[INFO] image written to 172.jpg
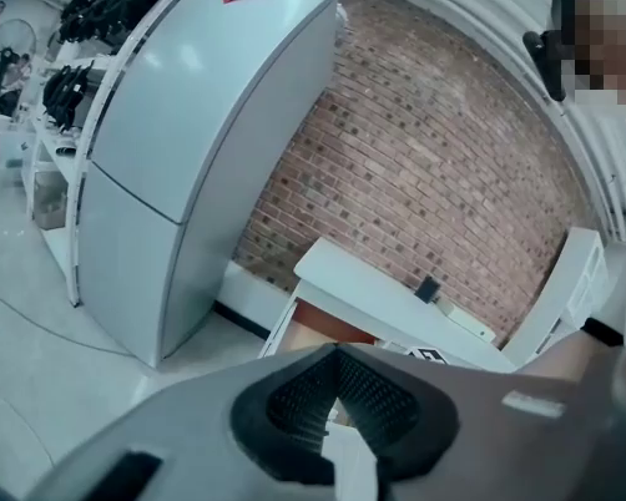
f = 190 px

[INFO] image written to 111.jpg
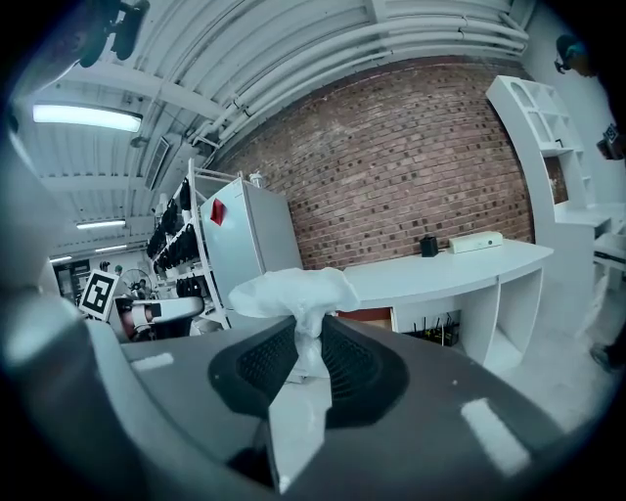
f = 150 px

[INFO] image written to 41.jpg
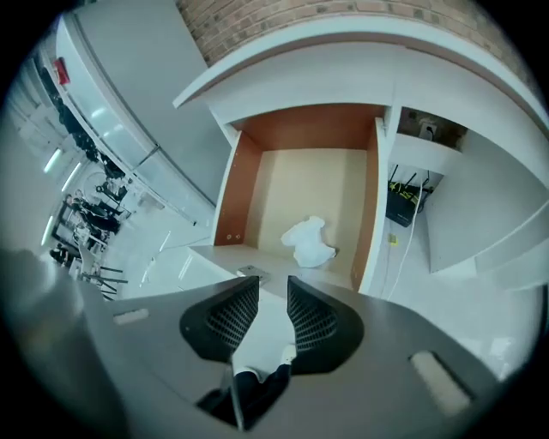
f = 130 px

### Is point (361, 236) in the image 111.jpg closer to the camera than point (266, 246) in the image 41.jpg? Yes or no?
no

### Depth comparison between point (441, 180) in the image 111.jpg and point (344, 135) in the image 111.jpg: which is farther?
point (344, 135) in the image 111.jpg

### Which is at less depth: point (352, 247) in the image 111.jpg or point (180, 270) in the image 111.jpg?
point (352, 247) in the image 111.jpg

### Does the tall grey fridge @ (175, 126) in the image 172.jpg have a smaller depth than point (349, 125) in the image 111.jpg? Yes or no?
yes

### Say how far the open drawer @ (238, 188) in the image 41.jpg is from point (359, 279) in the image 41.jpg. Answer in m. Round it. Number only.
0.30

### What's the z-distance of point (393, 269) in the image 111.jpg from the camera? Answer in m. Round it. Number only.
0.86

